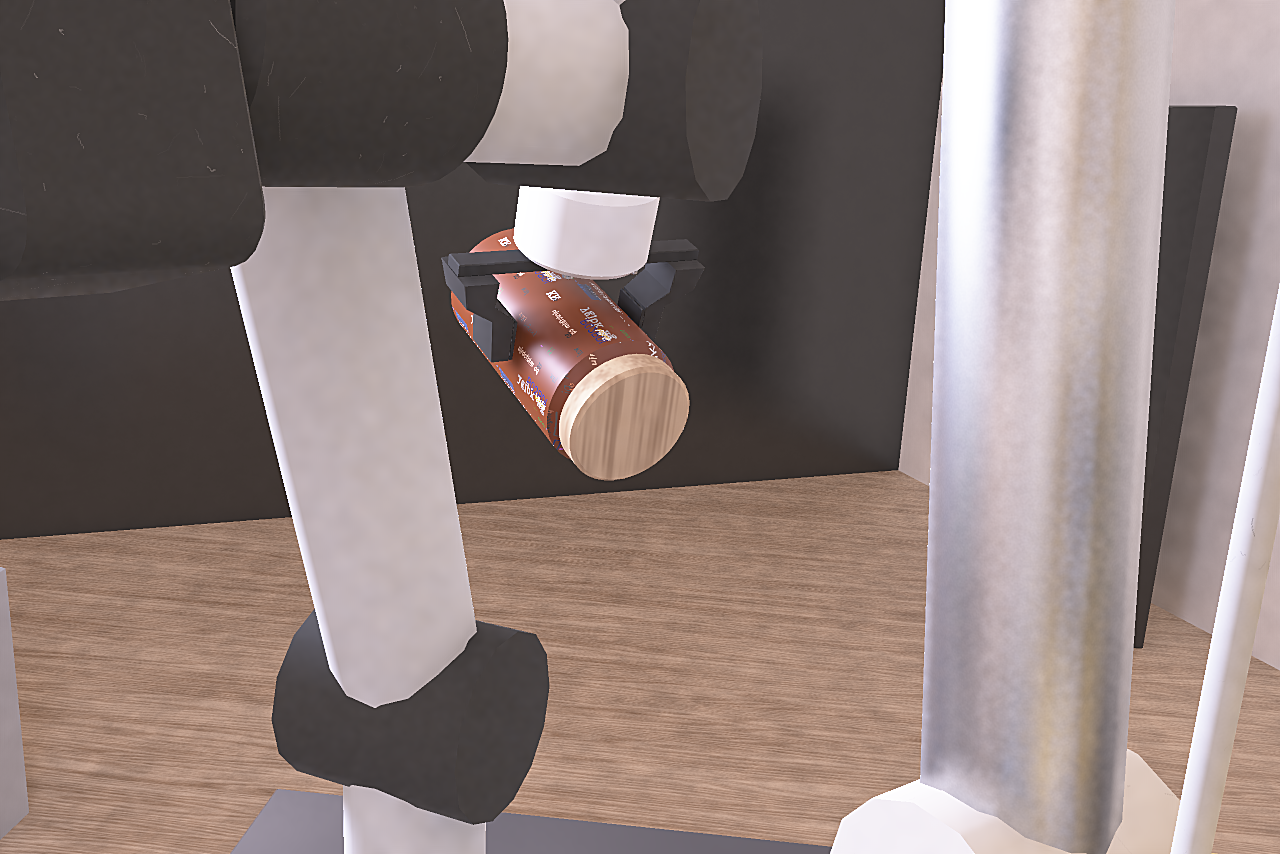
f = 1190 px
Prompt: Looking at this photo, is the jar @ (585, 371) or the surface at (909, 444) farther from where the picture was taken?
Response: the surface at (909, 444)

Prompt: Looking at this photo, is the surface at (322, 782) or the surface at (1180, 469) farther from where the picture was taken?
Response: the surface at (1180, 469)

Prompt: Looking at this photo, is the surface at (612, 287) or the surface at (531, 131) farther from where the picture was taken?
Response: the surface at (612, 287)

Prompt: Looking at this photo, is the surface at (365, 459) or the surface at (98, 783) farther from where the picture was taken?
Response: the surface at (98, 783)

